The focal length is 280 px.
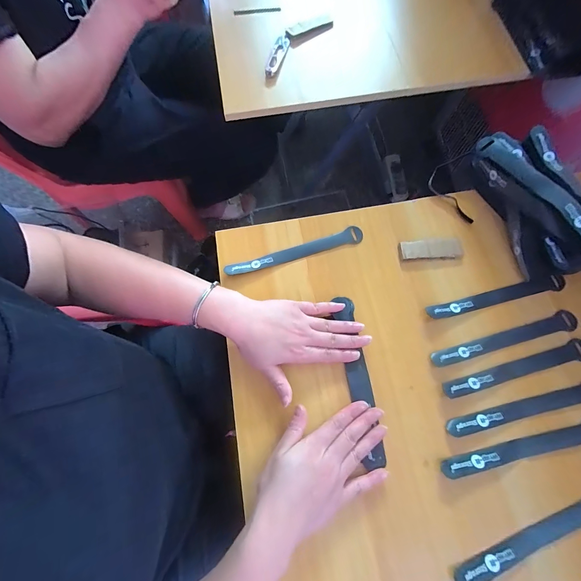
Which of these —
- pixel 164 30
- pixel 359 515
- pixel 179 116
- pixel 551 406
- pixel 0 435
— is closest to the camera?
pixel 0 435

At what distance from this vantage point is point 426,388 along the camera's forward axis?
1.131ft

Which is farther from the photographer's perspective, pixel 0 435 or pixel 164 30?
pixel 164 30

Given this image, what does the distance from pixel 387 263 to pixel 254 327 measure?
8.27 inches

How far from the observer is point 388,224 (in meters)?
0.412

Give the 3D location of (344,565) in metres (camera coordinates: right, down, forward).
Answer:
(0.055, 0.281, 0.288)

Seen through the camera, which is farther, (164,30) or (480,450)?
(164,30)

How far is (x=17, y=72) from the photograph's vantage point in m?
0.410

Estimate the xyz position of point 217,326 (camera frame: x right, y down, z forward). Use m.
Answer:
(-0.081, 0.039, 0.311)

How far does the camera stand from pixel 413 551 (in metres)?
0.289

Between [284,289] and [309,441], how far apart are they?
18.4 cm

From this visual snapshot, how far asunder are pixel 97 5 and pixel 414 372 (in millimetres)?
692

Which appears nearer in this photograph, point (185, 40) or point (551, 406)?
point (551, 406)

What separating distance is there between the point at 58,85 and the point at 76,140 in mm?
118

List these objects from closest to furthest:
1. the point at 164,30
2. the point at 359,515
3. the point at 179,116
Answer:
the point at 359,515 < the point at 179,116 < the point at 164,30

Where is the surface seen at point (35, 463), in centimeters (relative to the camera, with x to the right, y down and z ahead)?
(-14.9, 10.1, 16.4)

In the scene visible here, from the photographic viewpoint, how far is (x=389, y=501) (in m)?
0.305

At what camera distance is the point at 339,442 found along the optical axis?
12.06 inches

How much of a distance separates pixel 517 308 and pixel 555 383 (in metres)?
0.100

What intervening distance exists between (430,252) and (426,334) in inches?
4.65

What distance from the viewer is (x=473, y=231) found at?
417mm

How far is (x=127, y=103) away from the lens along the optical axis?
1.875 ft

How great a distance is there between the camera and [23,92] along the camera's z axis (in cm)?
41.8
